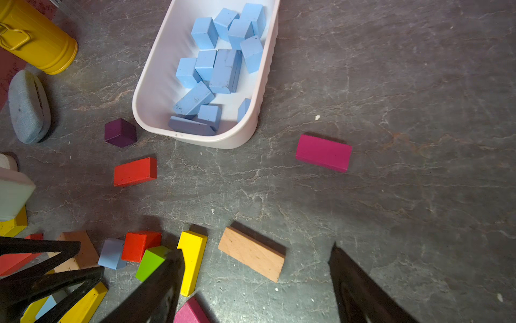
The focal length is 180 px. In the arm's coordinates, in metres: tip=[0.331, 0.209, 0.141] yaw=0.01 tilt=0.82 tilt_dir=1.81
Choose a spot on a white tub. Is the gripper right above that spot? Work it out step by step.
White tub: pixel (195, 139)
Spot straight below the gripper: (280, 241)
Error right in the image ≈ -0.081 m
Error up in the image ≈ 0.098 m
Image right, in the arm's axes = (cos(yaw), sin(yaw)) = (cos(0.01), sin(0.01)) = (1.000, 0.010)
Image up, in the arm's axes = (-sin(yaw), cos(yaw)) = (-0.010, 1.000)
Move = error right * image right + error up * image up = -0.081 * (1.000, 0.010) + 0.098 * (-0.010, 1.000) = (-0.082, 0.097) m
Goal = tip + move = (0.331, 0.209) + (-0.082, 0.097) = (0.249, 0.306) m
Length of the move = sqrt((-0.082)^2 + 0.097^2) = 0.127 m
Lined up (within 0.02 m)? 0.127 >= 0.02, so no
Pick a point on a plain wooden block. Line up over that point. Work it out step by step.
Plain wooden block: pixel (252, 252)
Spot straight below the gripper: (280, 241)
Error right in the image ≈ -0.030 m
Error up in the image ≈ -0.011 m
Image right, in the arm's axes = (cos(yaw), sin(yaw)) = (cos(0.01), sin(0.01)) = (1.000, 0.010)
Image up, in the arm's axes = (-sin(yaw), cos(yaw)) = (-0.010, 1.000)
Move = error right * image right + error up * image up = -0.030 * (1.000, 0.010) + (-0.011) * (-0.010, 1.000) = (-0.030, -0.011) m
Goal = tip + move = (0.331, 0.209) + (-0.030, -0.011) = (0.301, 0.198) m
Length of the move = sqrt((-0.030)^2 + (-0.011)^2) = 0.032 m
Already lined up (within 0.02 m)? 0.032 >= 0.02, so no
